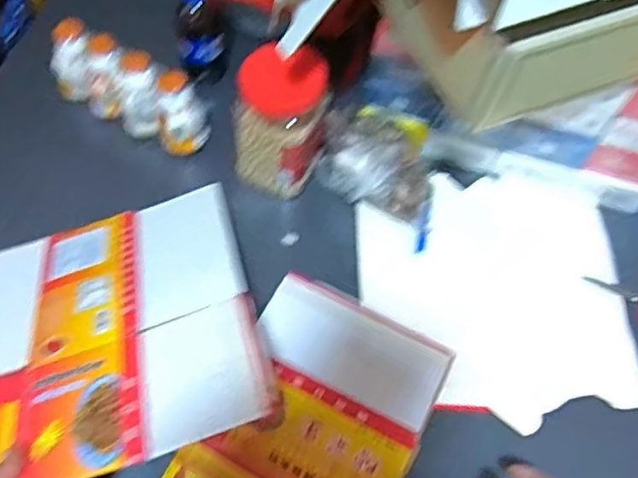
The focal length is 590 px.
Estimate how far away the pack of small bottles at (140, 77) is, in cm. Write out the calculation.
Endpoints: (51, 49), (210, 131)
Real span ≈ 23.3 cm
Span in the image = sqrt((210 - 51)^2 + (131 - 49)^2) = 179 px
Distance = focal length * real span / span in the image = 590 * 23.3 / 179 = 76.8 cm
